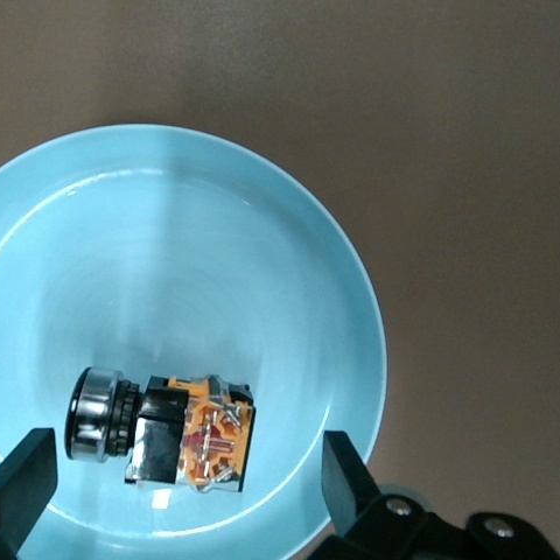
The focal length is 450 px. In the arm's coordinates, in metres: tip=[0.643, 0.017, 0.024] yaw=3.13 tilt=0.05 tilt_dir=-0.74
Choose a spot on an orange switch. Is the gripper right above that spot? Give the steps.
Orange switch: pixel (173, 433)
Spot straight below the gripper: (188, 456)
Gap right in the image ≈ -0.005 m
Gap up in the image ≈ 0.011 m
Image right, in the arm's axes = (cos(yaw), sin(yaw)) = (cos(3.13), sin(3.13)) = (-1.000, 0.012)
Image up, in the arm's axes = (-sin(yaw), cos(yaw)) = (-0.012, -1.000)
Move = gap right × image right + gap up × image up = -0.005 × (-1.000, 0.012) + 0.011 × (-0.012, -1.000) = (0.005, -0.011) m
Target = tip + move = (0.643, 0.017) + (0.005, -0.011) = (0.648, 0.006) m
Length of the move = √(0.005² + (-0.011)²) = 0.012 m
Lined up (within 0.02 m)? 0.012 < 0.02, so yes
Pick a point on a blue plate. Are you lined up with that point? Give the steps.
Blue plate: pixel (15, 292)
Spot straight below the gripper: (188, 456)
Gap right in the image ≈ -0.073 m
Gap up in the image ≈ 0.059 m
Image right, in the arm's axes = (cos(yaw), sin(yaw)) = (cos(3.13), sin(3.13)) = (-1.000, 0.012)
Image up, in the arm's axes = (-sin(yaw), cos(yaw)) = (-0.012, -1.000)
Move = gap right × image right + gap up × image up = -0.073 × (-1.000, 0.012) + 0.059 × (-0.012, -1.000) = (0.072, -0.060) m
Target = tip + move = (0.643, 0.017) + (0.072, -0.060) = (0.715, -0.043) m
Length of the move = √(0.072² + (-0.060)²) = 0.094 m
Lined up (within 0.02 m)? 0.094 ≥ 0.02, so no
